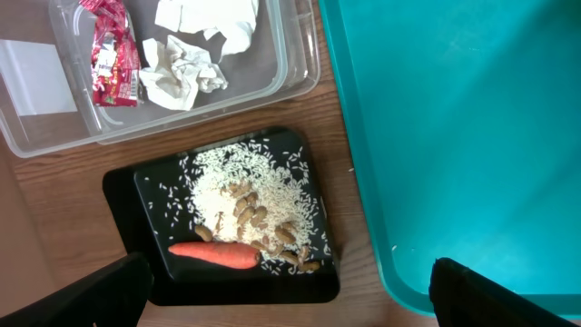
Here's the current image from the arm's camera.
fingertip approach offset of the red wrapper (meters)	0.273
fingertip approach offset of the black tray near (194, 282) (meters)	0.220
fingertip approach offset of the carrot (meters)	0.192
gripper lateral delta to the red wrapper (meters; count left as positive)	+0.198
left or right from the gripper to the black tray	left
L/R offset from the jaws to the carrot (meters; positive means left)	+0.063
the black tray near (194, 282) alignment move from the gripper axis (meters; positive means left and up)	[+0.133, -0.251]
